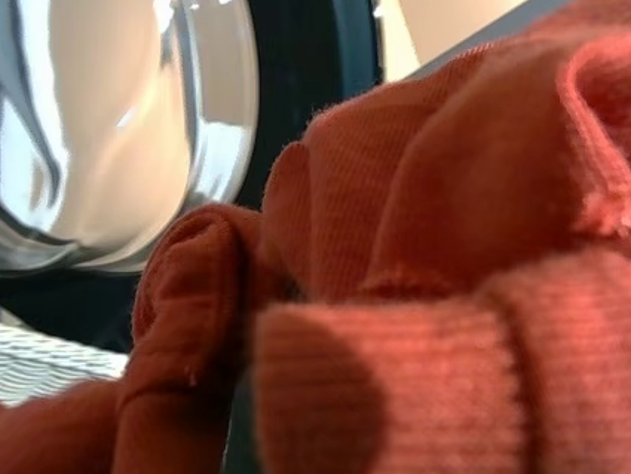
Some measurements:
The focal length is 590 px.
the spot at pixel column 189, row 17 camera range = 30.2 cm
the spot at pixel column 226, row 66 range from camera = 30.7 cm
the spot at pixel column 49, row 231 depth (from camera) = 35.9 cm
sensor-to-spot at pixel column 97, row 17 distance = 32.1 cm
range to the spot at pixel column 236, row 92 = 31.2 cm
